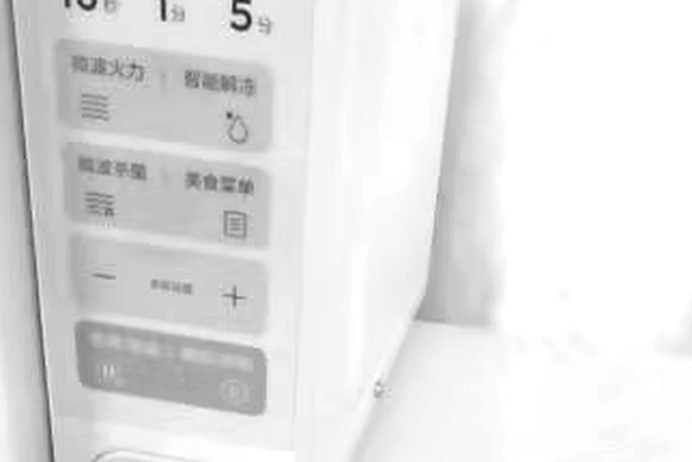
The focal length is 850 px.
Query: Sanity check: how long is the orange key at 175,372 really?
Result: 5.7 centimetres
